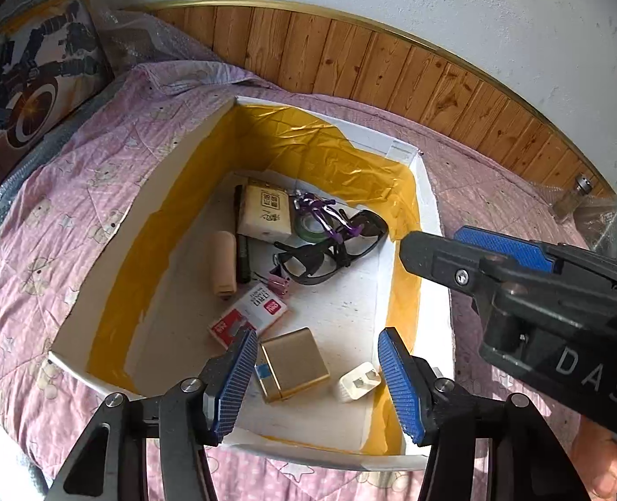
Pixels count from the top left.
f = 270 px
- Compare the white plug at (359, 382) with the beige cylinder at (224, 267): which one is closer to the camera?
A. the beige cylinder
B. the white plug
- B.
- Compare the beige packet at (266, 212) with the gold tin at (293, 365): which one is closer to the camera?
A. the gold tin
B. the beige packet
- A.
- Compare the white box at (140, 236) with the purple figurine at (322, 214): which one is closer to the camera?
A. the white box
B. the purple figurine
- A.
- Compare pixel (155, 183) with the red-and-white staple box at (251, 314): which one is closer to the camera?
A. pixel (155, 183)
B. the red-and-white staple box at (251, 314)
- A.
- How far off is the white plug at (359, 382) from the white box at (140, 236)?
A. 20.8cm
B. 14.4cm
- A.
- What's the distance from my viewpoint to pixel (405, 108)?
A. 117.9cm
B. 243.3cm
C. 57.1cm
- C.
